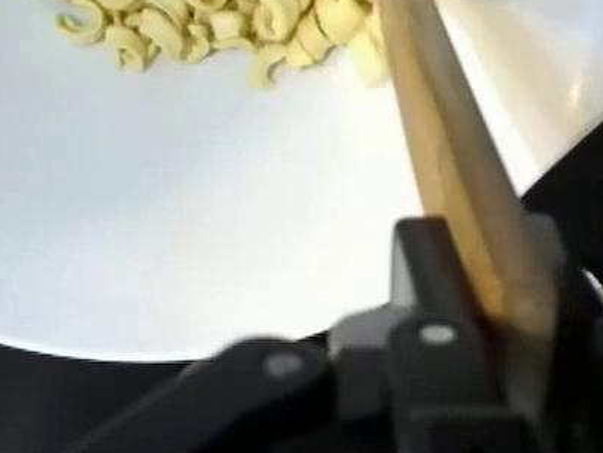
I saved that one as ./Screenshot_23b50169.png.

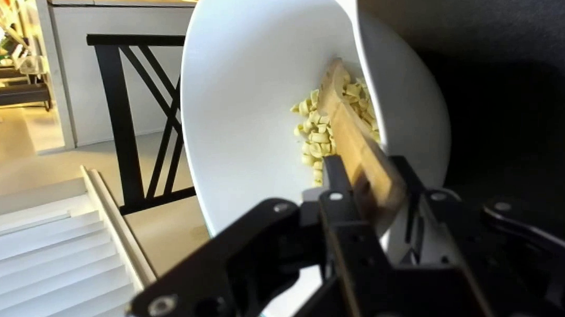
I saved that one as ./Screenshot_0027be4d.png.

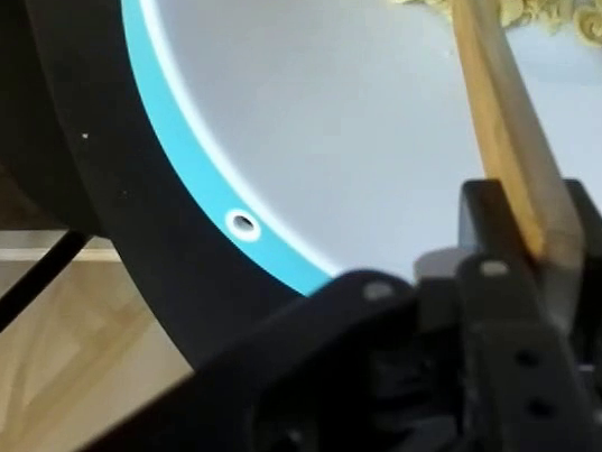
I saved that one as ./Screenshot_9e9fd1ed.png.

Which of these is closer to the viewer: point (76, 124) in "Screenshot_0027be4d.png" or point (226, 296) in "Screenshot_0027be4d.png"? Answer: point (226, 296) in "Screenshot_0027be4d.png"
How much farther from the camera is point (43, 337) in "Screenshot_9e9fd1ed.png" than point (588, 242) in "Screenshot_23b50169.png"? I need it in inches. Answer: 33.8
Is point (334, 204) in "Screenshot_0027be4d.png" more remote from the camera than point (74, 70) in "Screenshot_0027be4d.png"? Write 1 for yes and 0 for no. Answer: 0
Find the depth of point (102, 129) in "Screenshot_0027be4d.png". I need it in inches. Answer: 68.5
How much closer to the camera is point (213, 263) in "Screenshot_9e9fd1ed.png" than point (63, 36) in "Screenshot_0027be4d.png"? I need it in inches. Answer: 38.0
